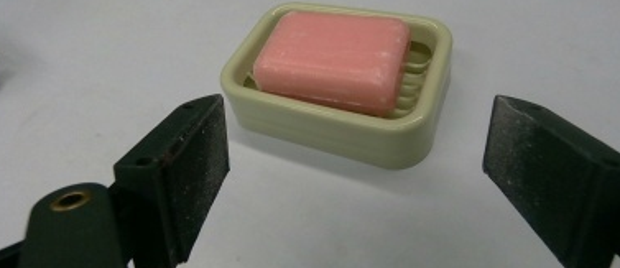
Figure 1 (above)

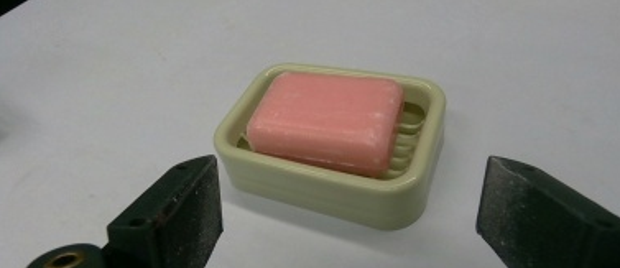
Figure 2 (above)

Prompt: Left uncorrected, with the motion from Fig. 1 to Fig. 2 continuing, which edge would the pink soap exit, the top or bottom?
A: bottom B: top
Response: A

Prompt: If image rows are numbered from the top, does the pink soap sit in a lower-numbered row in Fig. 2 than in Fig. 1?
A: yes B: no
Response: B

